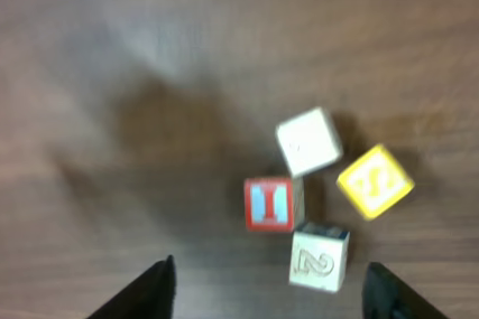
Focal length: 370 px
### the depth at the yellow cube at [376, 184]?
Looks like 0.196 m.

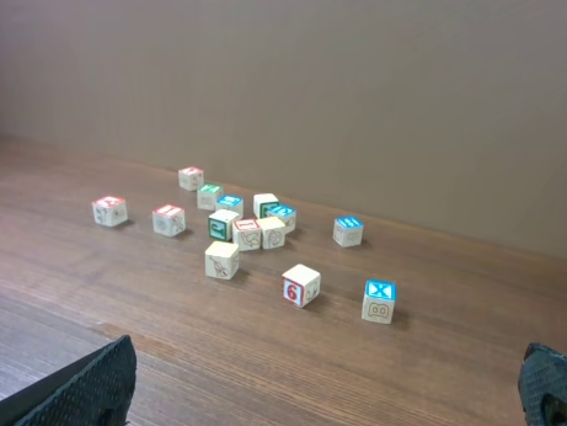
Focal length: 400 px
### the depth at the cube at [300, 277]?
Looks like 0.414 m.

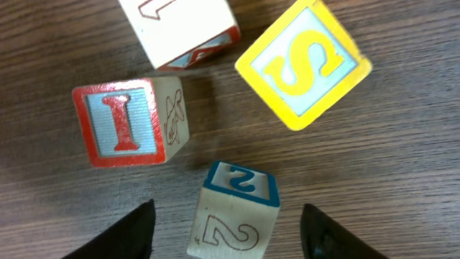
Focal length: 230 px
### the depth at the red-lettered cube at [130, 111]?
Looks like 0.078 m.

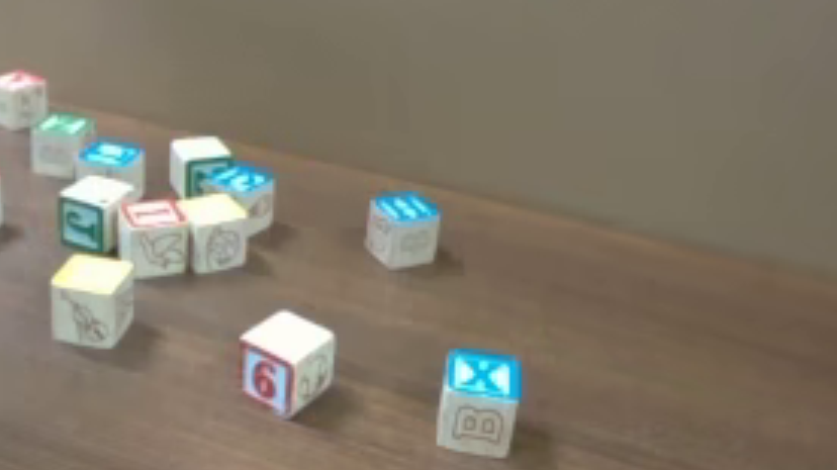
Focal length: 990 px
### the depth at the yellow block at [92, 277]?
Looks like 0.447 m.

